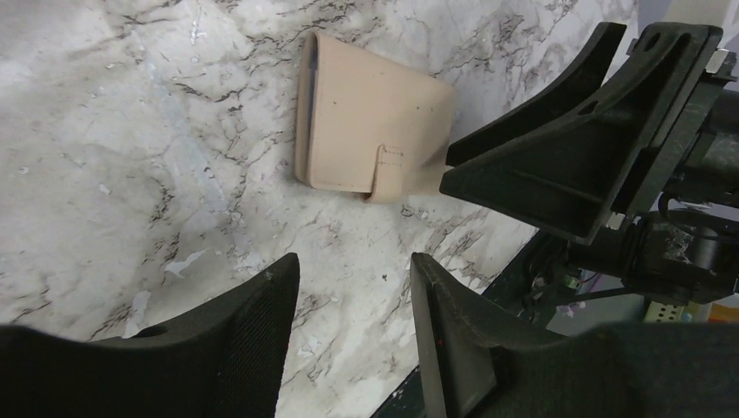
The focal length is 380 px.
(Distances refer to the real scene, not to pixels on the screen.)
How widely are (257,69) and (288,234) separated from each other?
3.31 inches

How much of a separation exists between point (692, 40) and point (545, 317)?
36.3 cm

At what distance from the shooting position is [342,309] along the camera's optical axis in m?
0.24

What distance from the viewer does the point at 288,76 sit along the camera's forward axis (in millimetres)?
189

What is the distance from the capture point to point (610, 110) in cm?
16.7

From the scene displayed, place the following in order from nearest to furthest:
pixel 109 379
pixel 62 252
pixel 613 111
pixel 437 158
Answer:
pixel 109 379 → pixel 62 252 → pixel 613 111 → pixel 437 158

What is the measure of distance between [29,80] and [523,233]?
0.37 m

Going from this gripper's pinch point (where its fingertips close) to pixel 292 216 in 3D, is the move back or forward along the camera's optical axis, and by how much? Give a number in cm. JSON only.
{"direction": "forward", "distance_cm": 5.5}

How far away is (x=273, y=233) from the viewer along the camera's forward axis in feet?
0.65

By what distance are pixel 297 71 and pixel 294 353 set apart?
0.16m

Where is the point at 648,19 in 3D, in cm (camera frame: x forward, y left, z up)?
(51.5, -38.0, 26.8)

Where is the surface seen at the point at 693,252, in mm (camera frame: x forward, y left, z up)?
(333, -285, -35)

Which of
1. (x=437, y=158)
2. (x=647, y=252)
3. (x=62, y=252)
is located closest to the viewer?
(x=62, y=252)

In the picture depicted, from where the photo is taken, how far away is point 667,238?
0.35 meters

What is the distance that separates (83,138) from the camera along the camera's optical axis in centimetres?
14.0

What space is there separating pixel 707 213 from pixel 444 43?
0.30 metres

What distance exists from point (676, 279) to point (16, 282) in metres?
0.45

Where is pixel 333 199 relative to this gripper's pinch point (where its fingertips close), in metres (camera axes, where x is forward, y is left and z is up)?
(0.070, 0.016, 0.027)

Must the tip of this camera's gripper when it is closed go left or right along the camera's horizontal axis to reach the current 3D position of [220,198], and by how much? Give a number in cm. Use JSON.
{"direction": "left", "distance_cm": 6.4}

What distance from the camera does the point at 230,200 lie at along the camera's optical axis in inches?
7.10

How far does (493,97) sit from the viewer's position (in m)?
0.31

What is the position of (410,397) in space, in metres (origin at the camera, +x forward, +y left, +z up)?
(0.301, -0.030, -0.147)

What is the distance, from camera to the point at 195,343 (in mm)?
62

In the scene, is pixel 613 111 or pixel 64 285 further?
pixel 613 111

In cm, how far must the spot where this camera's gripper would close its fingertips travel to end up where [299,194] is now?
7.0

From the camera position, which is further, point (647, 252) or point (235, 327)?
point (647, 252)

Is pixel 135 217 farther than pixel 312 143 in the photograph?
No
